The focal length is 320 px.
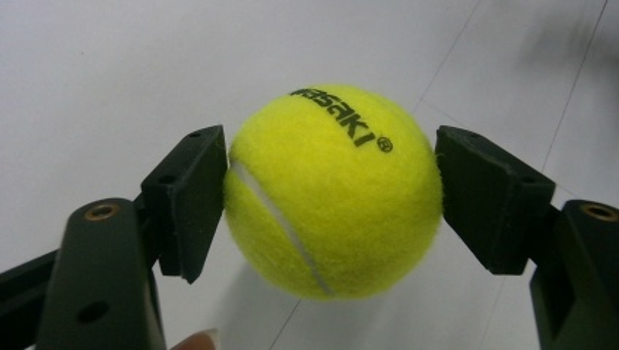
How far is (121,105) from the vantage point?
0.181 metres

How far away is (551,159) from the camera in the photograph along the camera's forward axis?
0.215 metres

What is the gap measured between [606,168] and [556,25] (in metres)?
0.132

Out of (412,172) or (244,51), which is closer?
(412,172)

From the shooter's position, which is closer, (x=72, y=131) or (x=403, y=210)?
(x=403, y=210)

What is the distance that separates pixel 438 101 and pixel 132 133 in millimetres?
195

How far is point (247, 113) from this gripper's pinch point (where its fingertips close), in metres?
0.100

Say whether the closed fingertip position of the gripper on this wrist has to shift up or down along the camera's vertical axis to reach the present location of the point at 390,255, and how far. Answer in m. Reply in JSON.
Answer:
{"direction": "down", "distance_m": 0.023}

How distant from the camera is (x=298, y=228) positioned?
69mm

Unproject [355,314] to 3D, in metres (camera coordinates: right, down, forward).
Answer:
(0.023, 0.070, 0.160)

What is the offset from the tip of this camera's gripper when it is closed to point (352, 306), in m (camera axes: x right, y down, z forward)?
(0.017, 0.072, 0.053)

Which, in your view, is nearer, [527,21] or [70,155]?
[70,155]

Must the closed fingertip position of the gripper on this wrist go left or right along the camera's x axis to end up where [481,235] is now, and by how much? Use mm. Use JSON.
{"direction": "right", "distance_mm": 41}

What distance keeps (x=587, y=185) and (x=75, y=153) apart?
315 mm

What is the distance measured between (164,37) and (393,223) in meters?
0.201

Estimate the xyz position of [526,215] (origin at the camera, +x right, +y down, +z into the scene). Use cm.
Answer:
(5.2, 0.9, 7.5)

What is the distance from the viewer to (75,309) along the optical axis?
4.9 cm

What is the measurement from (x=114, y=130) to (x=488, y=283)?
22.6 cm

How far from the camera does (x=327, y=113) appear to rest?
0.071 meters

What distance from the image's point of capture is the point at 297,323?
6.07 inches

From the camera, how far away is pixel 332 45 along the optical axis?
0.725ft

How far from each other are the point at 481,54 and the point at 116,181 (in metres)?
0.263

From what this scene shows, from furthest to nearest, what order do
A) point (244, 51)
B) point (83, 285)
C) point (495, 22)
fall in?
point (495, 22) > point (244, 51) > point (83, 285)

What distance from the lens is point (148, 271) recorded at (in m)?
0.061

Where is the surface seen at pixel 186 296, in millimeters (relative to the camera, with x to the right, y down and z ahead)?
(-59, 58, 151)

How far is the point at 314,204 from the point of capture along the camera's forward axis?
2.62 inches

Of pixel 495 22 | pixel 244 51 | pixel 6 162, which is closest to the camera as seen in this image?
pixel 6 162
